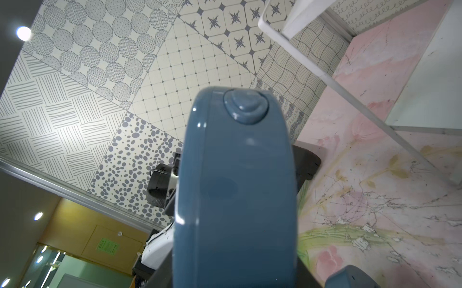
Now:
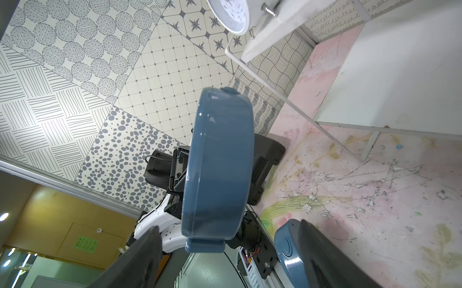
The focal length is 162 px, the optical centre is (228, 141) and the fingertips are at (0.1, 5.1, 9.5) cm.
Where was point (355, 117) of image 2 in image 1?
out of view
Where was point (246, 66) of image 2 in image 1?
[289, 43]
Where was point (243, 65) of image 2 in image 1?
[286, 43]
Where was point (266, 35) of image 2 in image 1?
out of view
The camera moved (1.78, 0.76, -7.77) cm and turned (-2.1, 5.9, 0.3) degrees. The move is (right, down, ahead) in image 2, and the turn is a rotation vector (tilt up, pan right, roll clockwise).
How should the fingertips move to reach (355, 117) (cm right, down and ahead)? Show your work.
Match in image 1: out of view, so can't triangulate
Estimated depth ≈ 23.1 cm
Right of the camera ≈ 18.0 cm
Down from the camera ≈ -3.1 cm
From the fingertips = (right, down, depth) - fingertips = (18.0, -3.1, 23.1) - (0.1, 5.1, 9.5) = (17.9, -8.2, 13.6) cm
Between the fingers? no
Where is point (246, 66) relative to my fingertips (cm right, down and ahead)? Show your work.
Match in image 1: (289, 43)
Lens distortion: small
Corrected for the turn = (289, 43) rotated by (2.1, -5.9, -0.3) degrees = (271, 38)
Disparity in y = 38 - 66 = -28 px
Pixels from centre = 38 - 141 = -103 px
Depth = (focal length * move down - pixels from centre * move ahead) / disparity = (162 * 0.76 - (-103) * (-7.77)) / (-28) = (123.12 - 800.31) / (-28) = -677.19 / (-28) = 24.2 cm
Right of the camera ≈ 2.6 cm
Down from the camera ≈ -10.5 cm
From the fingertips = (right, down, depth) - fingertips = (2.6, -10.5, 24.2) - (0.1, 5.1, 9.5) = (2.5, -15.6, 14.7) cm
Between the fingers? no
